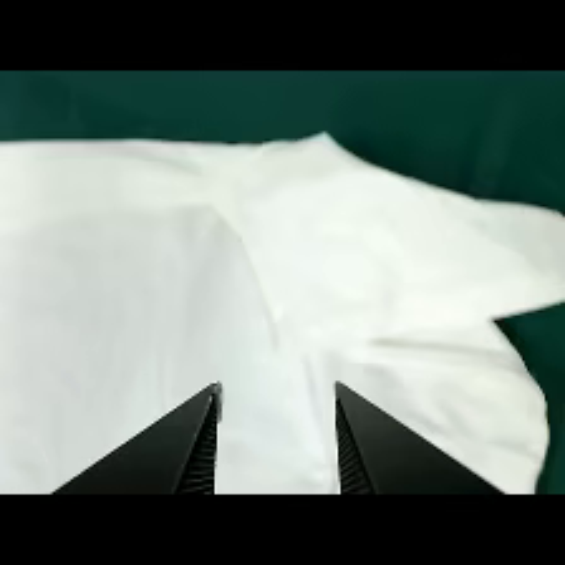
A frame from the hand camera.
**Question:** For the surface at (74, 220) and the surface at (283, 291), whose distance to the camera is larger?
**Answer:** surface at (74, 220)

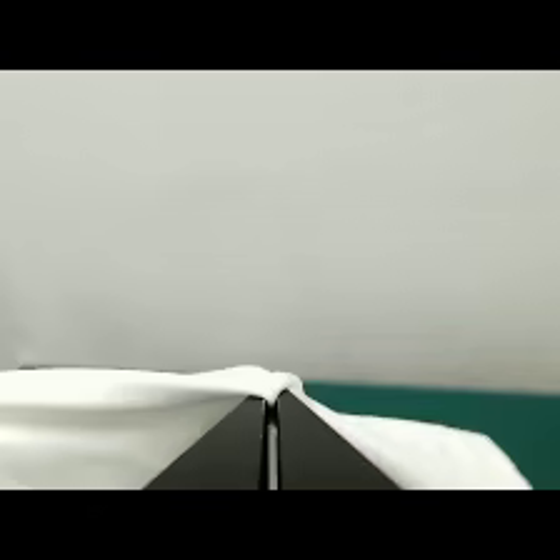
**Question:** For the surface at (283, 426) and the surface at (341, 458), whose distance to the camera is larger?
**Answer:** surface at (283, 426)

